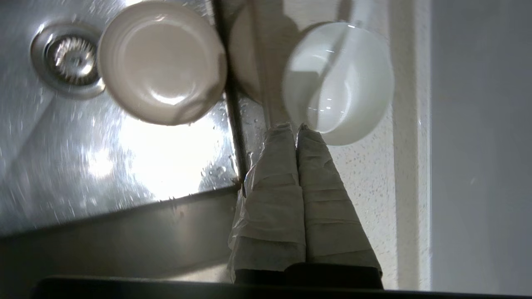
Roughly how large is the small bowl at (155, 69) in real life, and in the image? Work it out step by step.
Real span ≈ 20.2 cm
Opposite edges: (120, 105), (205, 20)
Span in the image = √((205 - 120)² + (105 - 20)²) = 120 px
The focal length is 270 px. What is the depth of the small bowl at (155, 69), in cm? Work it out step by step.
Depth = focal length × real span / span in the image = 270 × 20.2 / 120 = 45.5 cm
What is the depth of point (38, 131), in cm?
44.3
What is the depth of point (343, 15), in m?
0.30
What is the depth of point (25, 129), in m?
0.44
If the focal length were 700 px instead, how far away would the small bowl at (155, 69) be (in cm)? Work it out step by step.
Depth = focal length × real span / span in the image = 700 × 20.2 / 120 = 117.8 cm
